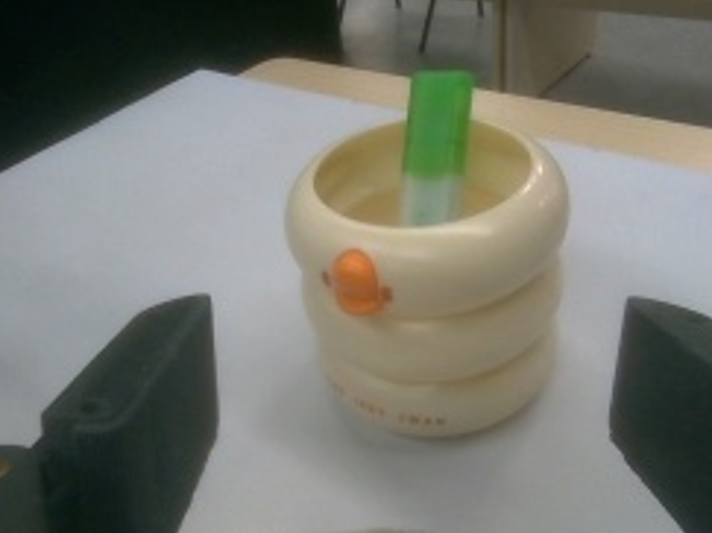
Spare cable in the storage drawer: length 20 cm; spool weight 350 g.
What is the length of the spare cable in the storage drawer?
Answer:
20 cm
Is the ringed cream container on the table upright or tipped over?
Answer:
Upright
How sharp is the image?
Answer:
The image is rather soft and grainy, with little fine detail.
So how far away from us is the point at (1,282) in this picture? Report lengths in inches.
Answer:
15.1 inches
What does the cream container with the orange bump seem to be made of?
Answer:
It seems to be made of smooth, glossy plastic or ceramic.
